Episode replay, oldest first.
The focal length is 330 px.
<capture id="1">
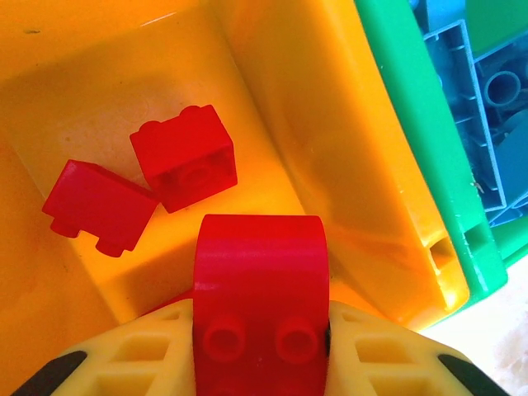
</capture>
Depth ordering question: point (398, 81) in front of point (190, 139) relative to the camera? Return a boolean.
true
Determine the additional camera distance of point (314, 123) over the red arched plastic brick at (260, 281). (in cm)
3.3 centimetres
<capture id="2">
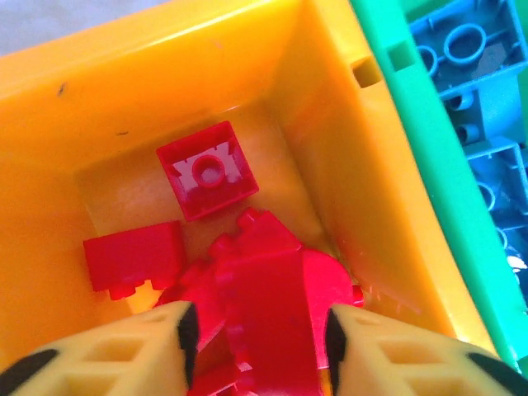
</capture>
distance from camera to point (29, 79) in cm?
7.9 centimetres
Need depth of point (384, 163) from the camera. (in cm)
8.6 centimetres
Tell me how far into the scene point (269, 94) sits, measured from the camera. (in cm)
15.0 centimetres
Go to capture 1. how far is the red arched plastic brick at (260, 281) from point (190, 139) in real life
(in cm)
6.2 centimetres
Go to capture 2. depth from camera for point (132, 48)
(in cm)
8.2 centimetres
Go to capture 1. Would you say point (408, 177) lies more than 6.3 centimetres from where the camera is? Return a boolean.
true
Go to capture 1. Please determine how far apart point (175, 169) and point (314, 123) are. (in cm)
5.0 centimetres
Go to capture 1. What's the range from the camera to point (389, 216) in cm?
9.3 centimetres
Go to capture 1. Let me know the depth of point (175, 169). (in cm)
11.2 centimetres
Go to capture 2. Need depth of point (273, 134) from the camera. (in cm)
15.7 centimetres
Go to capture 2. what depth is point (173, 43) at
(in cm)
8.6 centimetres
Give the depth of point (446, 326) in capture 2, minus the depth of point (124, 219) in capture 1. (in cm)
-2.4 centimetres
